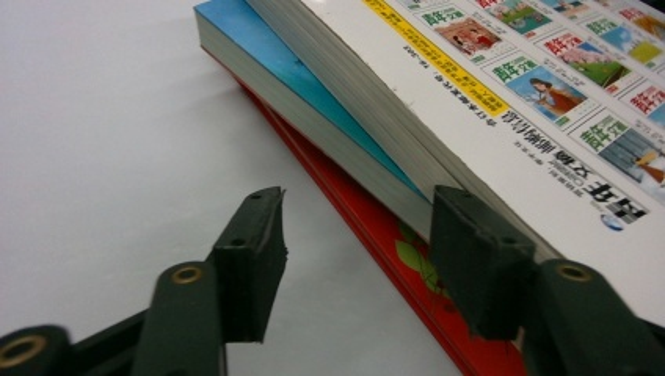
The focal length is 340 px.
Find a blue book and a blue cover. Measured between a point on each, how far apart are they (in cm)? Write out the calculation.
Blue book: pixel (240, 41), depth: about 14.5 cm
Blue cover: pixel (287, 66), depth: about 14.1 cm
Gap across the image: about 2.4 cm
Depth gap = 14.5 - 14.1 = 0.4 cm
Total distance = sqrt(gap across the image^2 + depth gap^2) = sqrt(2.4^2 + 0.4^2) = 2.4 cm
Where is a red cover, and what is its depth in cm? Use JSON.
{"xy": [480, 356], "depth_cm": 12.0}
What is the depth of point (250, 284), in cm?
6.8
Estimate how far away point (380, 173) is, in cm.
12.3
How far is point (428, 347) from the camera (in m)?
0.130
